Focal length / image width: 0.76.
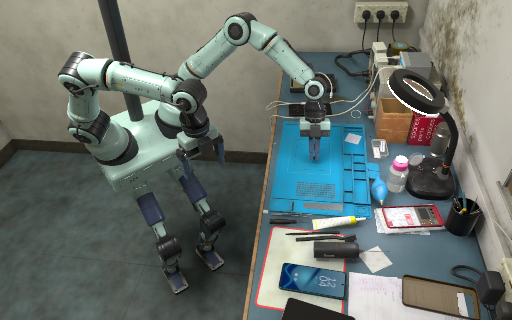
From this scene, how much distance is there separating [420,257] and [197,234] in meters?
1.30

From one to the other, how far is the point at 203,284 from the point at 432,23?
1527mm

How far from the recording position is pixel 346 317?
0.90 metres

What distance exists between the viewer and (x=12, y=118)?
8.337ft

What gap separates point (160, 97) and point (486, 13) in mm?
910

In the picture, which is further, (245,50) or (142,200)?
(245,50)

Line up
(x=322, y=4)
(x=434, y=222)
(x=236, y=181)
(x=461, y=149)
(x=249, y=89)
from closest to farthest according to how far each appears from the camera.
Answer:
(x=434, y=222), (x=461, y=149), (x=322, y=4), (x=249, y=89), (x=236, y=181)

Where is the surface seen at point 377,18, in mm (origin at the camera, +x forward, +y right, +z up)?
(1706, 530, 617)

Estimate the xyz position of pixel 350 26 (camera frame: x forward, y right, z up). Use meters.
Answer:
(1.806, 0.436, 0.616)

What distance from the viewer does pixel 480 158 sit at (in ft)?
3.48

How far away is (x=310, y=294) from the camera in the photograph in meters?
0.95

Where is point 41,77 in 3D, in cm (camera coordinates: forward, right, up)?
(228.1, -125.1, 48.1)

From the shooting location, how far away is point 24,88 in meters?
2.36

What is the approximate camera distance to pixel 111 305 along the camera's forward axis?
1.80 metres

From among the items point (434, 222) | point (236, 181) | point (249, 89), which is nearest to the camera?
point (434, 222)

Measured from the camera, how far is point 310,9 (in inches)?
70.18

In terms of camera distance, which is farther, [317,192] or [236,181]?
[236,181]

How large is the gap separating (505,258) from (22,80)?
99.11 inches

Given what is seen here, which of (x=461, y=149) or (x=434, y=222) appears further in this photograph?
(x=461, y=149)

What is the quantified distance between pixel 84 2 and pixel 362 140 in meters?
1.51

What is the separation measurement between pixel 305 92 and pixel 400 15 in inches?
31.69

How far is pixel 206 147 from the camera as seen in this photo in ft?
3.18

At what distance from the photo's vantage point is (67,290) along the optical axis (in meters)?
1.87
